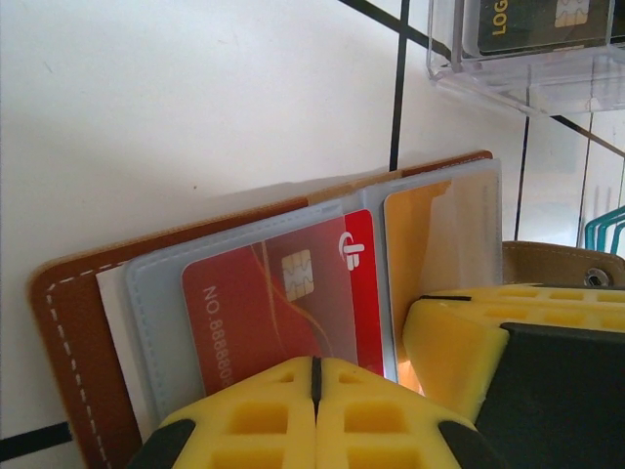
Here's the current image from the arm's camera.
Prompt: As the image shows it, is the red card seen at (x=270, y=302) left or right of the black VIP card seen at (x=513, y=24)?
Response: left

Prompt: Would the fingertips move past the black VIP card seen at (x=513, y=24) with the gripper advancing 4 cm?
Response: no

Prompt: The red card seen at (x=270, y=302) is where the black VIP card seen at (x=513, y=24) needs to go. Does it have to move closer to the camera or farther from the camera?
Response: closer

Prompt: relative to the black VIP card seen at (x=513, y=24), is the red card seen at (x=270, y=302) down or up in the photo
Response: down

